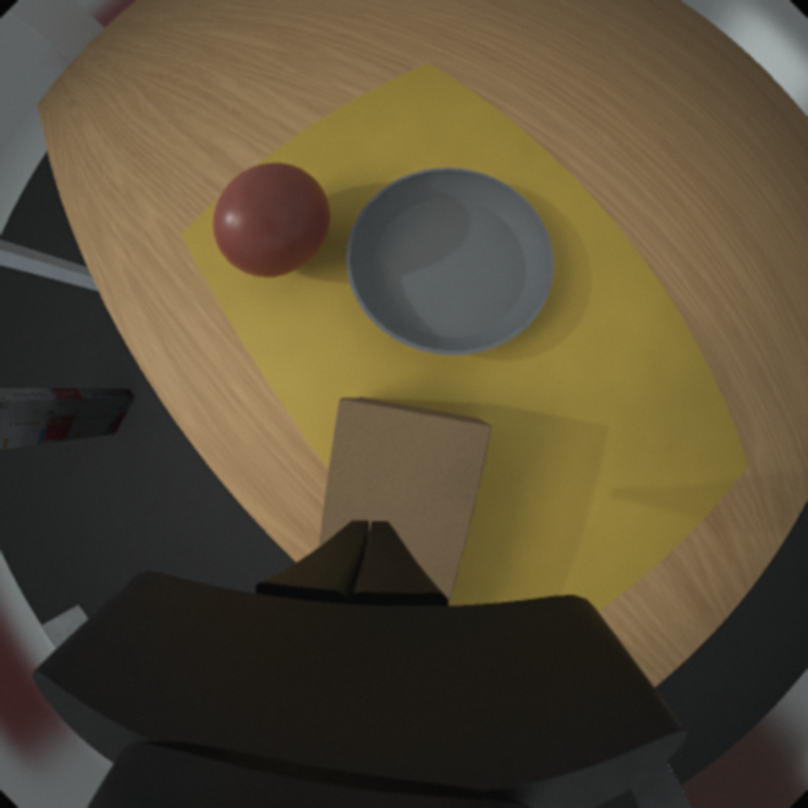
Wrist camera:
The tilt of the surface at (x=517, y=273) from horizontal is 1°.
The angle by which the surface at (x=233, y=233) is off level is 38°.
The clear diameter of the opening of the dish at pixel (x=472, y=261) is 12.1 centimetres.
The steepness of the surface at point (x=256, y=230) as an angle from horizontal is 39°.
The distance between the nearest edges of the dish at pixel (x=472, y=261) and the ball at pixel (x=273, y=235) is 1.4 centimetres.
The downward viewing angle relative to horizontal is 84°.
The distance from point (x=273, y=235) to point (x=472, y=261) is 12.2 centimetres.
